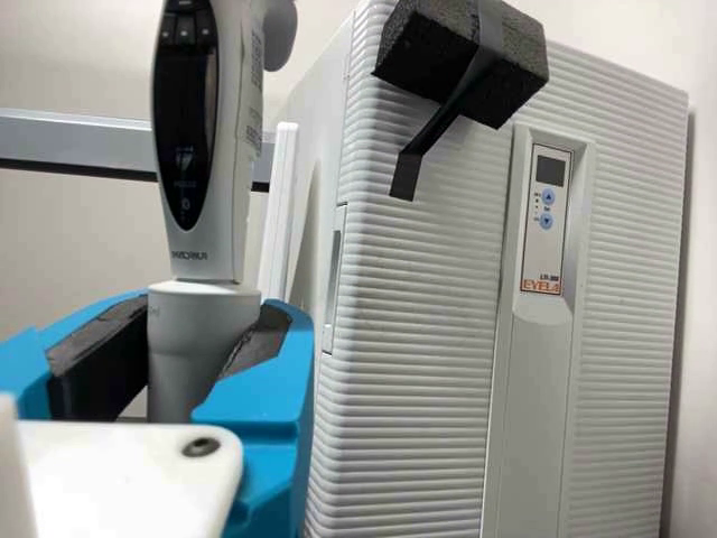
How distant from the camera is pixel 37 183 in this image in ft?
3.46

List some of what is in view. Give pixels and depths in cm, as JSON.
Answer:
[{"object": "pipette", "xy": [207, 146], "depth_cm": 10.9}]

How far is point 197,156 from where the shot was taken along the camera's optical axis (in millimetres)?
109

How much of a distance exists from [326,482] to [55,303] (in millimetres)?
949

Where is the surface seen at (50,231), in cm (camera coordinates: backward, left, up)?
(-105.7, 65.5, 8.2)

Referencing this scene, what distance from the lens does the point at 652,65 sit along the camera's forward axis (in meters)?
0.51

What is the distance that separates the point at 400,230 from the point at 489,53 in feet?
0.41

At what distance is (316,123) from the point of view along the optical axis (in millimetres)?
451

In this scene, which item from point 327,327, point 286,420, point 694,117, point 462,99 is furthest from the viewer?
point 694,117

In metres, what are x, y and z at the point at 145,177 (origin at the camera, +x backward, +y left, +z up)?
(-0.405, 0.175, 0.076)

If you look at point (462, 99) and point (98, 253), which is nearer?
point (462, 99)

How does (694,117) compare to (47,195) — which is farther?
(47,195)

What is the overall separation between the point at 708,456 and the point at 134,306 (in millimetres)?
471

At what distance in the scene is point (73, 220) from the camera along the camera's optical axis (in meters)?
1.06

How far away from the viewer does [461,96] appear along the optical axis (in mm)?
315

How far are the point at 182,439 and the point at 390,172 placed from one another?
30.0 cm

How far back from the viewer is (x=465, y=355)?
0.37 m

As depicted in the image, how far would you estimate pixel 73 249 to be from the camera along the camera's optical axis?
41.76 inches
